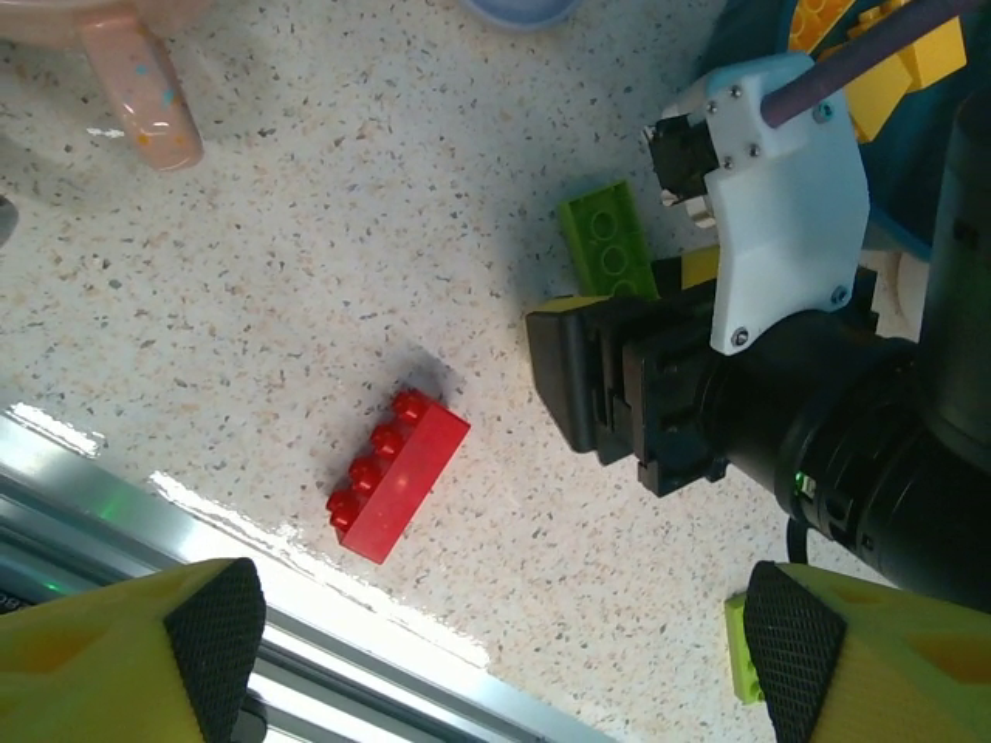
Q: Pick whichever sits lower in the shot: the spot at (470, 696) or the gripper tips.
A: the spot at (470, 696)
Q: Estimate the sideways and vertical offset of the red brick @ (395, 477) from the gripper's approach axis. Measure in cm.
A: 4.1 cm to the left; 6.5 cm down
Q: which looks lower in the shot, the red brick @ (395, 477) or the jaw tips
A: the jaw tips
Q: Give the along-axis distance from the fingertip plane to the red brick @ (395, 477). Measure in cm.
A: ~11.5 cm
